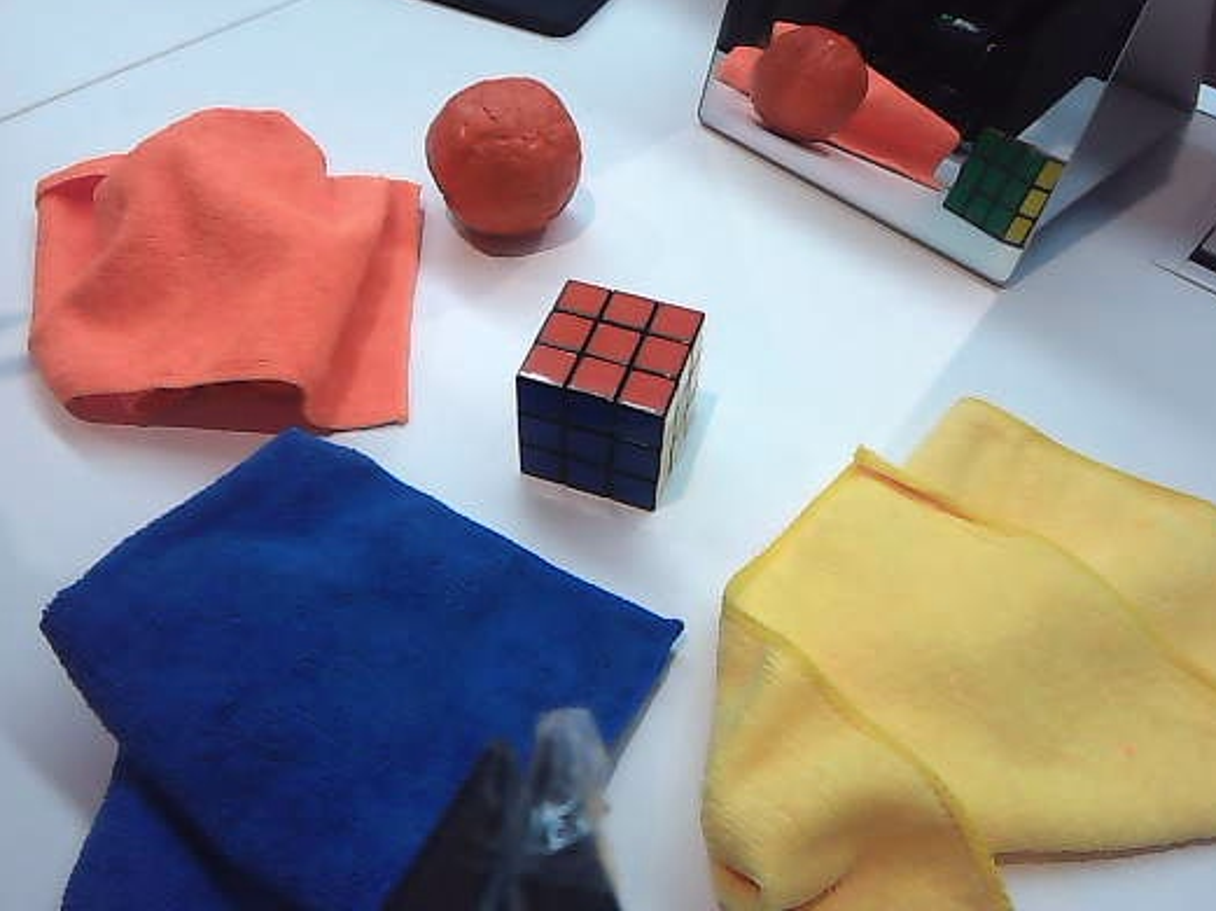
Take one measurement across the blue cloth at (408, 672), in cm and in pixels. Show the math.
True size ≈ 18.4 cm
Edges: (68, 672), (661, 672)
Size in pixels = 661 - 68 = 593 px
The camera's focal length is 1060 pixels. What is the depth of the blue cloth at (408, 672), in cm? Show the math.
Distance from the camera = focal length * true size / size in pixels = 1060 * 18.4 / 593 = 32.9 cm
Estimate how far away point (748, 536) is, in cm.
40.7
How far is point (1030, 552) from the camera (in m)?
0.372
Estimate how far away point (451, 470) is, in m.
0.423
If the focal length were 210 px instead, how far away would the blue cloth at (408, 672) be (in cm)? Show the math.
Distance from the camera = focal length * true size / size in pixels = 210 * 18.4 / 593 = 6.5 cm
